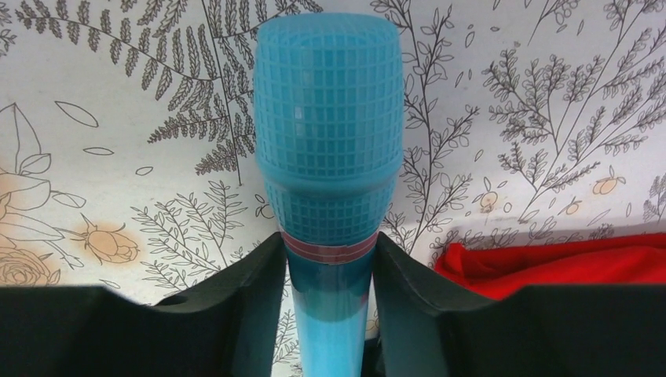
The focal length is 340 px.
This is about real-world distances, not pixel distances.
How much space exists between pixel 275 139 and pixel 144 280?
4.22 inches

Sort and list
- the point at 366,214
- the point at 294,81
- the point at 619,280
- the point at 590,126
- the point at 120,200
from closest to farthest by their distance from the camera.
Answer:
1. the point at 294,81
2. the point at 366,214
3. the point at 120,200
4. the point at 590,126
5. the point at 619,280

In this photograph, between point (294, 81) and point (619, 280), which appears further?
point (619, 280)

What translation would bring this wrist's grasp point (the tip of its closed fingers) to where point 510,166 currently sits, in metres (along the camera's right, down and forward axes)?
(0.083, -0.030, 0.005)

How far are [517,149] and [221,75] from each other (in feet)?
0.418

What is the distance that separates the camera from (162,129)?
116 millimetres

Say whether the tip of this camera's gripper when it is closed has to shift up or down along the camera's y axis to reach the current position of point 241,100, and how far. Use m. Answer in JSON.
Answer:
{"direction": "up", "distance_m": 0.050}

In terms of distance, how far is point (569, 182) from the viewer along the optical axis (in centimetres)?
16.8

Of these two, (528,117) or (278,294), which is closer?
(278,294)

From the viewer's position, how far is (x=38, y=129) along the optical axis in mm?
108

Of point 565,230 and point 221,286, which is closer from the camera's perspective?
point 221,286

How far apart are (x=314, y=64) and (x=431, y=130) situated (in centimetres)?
7.6

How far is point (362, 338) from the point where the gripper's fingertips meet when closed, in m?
0.052

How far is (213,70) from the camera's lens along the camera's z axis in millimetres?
109

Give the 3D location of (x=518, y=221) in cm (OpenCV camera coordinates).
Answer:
(9.6, 1.6, 17.6)

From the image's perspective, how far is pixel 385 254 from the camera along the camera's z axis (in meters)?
0.112

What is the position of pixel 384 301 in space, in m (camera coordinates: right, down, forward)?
(0.015, 0.033, 0.103)

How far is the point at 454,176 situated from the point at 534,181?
4.5 centimetres

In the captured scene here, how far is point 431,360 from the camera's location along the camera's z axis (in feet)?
0.193

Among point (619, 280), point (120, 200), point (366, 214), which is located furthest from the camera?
point (619, 280)

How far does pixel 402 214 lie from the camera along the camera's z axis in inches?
6.20

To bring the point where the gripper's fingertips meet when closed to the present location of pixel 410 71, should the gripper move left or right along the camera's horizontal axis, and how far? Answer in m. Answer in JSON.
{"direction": "right", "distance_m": 0.030}

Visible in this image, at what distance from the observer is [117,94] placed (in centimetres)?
10.7

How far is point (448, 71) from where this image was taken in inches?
4.91

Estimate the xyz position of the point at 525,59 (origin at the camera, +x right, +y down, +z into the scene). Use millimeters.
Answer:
(73, -51, 128)

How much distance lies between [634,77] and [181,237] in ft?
0.666
